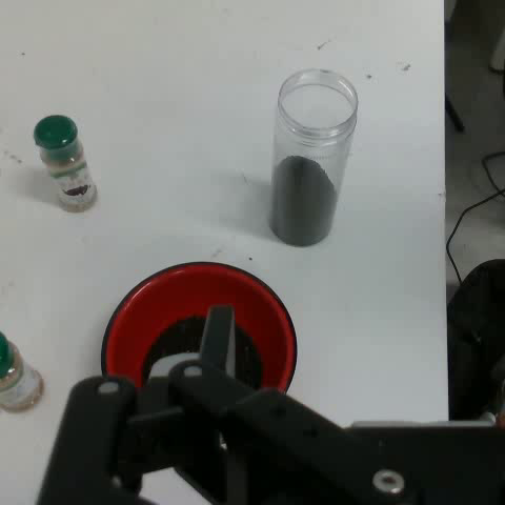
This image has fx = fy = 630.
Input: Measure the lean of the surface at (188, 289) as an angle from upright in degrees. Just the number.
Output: 23
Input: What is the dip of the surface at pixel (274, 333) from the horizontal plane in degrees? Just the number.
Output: 70
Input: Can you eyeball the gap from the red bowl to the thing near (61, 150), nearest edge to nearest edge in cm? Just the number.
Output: 12.9
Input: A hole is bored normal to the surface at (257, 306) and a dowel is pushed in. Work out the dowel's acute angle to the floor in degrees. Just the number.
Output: 21
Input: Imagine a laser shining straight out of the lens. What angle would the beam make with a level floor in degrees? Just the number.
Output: 62
